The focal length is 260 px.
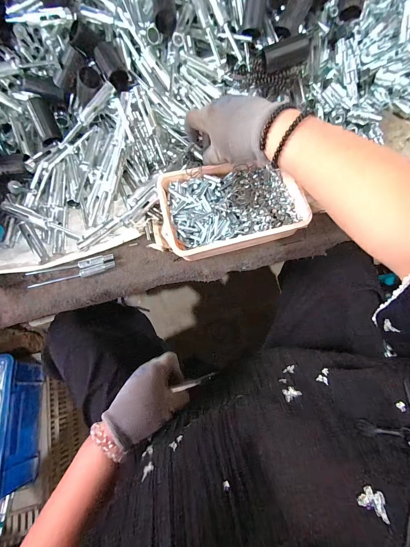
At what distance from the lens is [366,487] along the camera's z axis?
184 mm

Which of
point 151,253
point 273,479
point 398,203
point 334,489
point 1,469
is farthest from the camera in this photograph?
point 1,469

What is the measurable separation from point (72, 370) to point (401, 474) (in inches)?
17.95

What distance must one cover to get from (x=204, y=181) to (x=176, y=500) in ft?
1.240

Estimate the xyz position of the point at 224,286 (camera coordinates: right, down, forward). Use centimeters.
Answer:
(7.7, 4.9, 99.9)

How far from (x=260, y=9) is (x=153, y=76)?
18.8cm

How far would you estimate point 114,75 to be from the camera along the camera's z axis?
404 mm

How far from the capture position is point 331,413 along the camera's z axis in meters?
0.236

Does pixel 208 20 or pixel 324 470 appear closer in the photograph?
pixel 324 470

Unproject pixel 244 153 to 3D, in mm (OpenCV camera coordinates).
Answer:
(46, -143, 307)

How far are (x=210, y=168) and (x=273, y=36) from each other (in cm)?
23.6

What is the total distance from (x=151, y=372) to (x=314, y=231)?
0.310m

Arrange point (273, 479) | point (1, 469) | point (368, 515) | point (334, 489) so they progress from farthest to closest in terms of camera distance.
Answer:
point (1, 469), point (273, 479), point (334, 489), point (368, 515)

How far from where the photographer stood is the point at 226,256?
0.378m

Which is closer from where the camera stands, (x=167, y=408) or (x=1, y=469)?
(x=167, y=408)

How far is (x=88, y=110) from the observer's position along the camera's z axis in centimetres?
41.3

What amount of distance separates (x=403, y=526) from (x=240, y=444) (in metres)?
0.122

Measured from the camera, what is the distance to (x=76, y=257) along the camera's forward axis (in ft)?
1.268

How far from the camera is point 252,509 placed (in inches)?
8.19

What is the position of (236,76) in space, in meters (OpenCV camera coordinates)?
(0.054, -0.333, 0.437)

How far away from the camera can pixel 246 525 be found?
201 millimetres

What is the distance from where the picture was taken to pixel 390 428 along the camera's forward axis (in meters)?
0.203

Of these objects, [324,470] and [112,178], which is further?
[112,178]
